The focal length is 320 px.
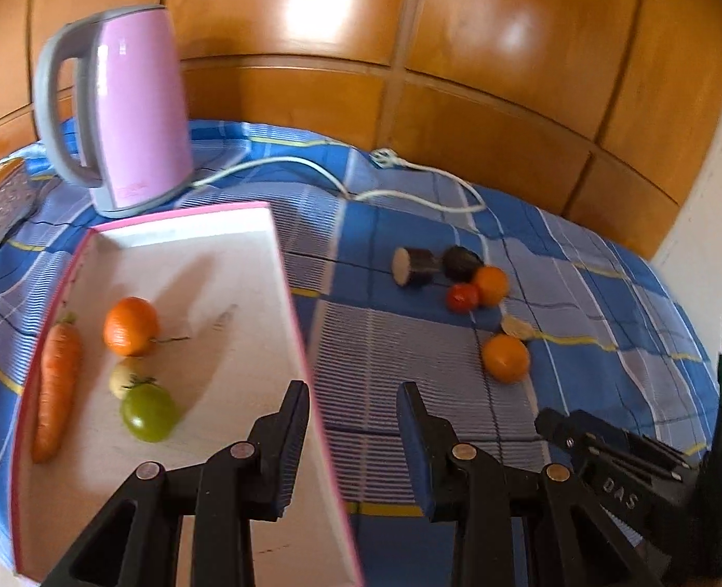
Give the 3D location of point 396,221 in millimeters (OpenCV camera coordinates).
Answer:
(37, -76, 329)

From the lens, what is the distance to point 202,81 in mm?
370

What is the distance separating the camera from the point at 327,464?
127mm

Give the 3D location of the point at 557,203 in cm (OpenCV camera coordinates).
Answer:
(37.4, -17.4, 50.9)

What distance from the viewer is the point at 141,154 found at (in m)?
0.249

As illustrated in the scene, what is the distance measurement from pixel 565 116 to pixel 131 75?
0.601m

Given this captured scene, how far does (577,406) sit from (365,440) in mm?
187

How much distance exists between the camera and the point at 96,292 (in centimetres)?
19.8

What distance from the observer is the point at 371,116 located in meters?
0.429

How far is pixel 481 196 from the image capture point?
442 millimetres

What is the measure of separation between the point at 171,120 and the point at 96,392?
27.7 centimetres

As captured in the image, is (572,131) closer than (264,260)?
No

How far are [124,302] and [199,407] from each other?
80 mm

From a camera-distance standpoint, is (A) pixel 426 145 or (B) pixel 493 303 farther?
(A) pixel 426 145

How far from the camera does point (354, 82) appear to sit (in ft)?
1.287

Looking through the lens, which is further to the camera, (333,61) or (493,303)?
(333,61)

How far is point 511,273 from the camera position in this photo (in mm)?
332

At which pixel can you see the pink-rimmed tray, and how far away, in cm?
(250, 312), 21.6 cm
